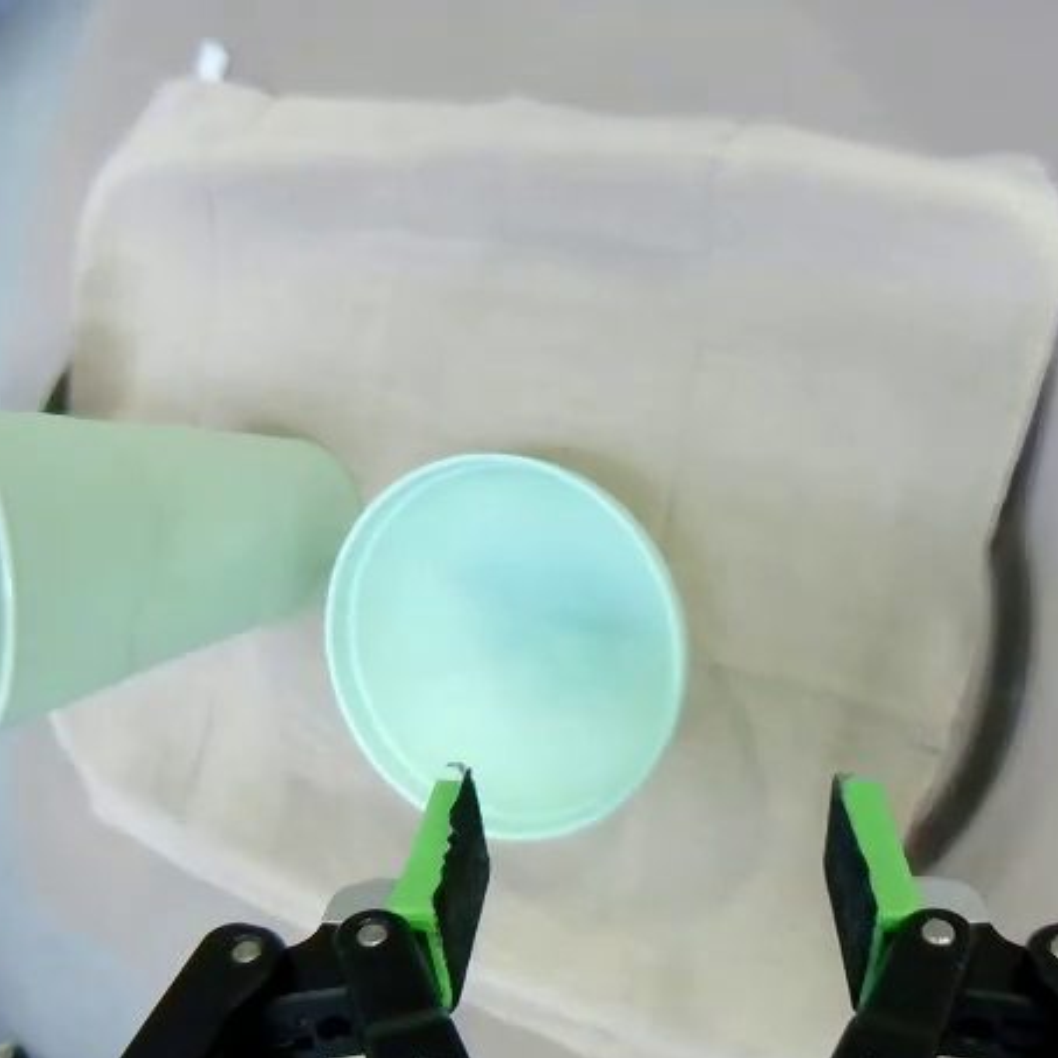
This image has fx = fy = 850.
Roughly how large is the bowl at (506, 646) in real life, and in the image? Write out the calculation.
True size ~ 11.4 cm
Edge pixels: (505, 455), (505, 840)
Size in pixels = 840 - 455 = 385 px
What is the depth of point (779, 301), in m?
0.245
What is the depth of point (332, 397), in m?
0.303
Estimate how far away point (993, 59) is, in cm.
21.9
